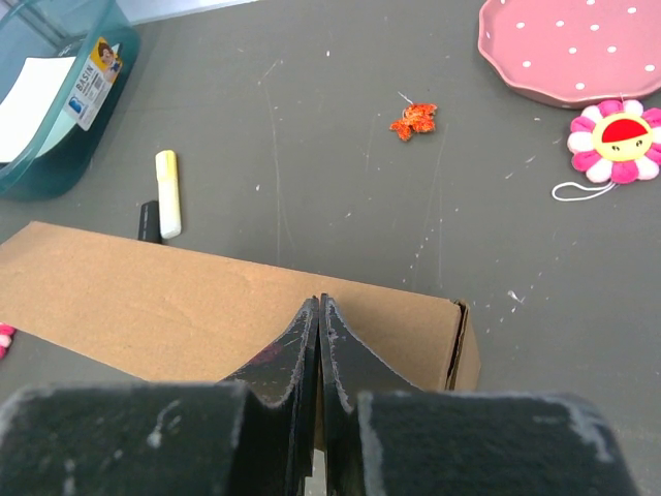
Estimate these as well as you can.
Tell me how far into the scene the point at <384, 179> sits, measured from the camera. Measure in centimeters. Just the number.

38.5

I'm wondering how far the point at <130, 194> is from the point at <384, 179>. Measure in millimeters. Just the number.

323

